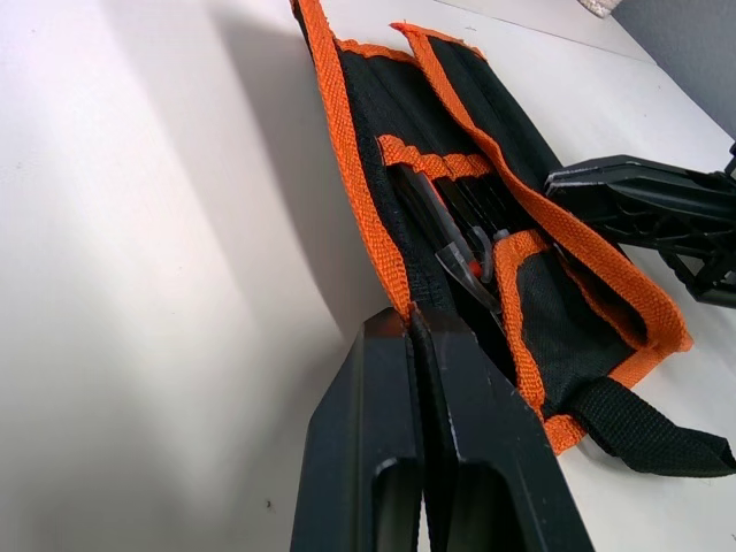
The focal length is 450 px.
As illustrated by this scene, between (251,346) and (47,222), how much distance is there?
0.051m

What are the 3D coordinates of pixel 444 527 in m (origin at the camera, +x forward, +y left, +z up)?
(0.063, -0.011, -0.036)

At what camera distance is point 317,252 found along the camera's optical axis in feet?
0.421

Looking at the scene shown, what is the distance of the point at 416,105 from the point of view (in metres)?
0.167

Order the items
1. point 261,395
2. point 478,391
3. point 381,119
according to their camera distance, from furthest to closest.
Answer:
point 381,119
point 261,395
point 478,391

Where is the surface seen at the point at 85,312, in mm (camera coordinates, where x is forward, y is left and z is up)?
(91, 57, -7)

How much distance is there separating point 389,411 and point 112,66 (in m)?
0.131

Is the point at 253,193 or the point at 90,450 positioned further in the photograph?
the point at 253,193

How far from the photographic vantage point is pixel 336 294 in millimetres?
122

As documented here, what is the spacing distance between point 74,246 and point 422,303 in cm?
7.7

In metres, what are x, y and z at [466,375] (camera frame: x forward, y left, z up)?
(0.069, -0.015, -0.015)

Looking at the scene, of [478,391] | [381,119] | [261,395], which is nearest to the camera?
[478,391]

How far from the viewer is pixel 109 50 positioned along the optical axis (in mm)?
135

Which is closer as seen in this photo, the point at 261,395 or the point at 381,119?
the point at 261,395

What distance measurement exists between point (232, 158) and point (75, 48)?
0.176ft

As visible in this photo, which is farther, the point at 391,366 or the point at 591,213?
the point at 591,213

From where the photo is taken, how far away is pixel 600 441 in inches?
5.23

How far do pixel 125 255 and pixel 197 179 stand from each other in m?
0.031

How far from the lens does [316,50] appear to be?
4.79 inches

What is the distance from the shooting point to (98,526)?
7.5 cm

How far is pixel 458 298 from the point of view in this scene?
0.432 feet

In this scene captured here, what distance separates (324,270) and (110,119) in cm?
7.0

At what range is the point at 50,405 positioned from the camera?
80 millimetres
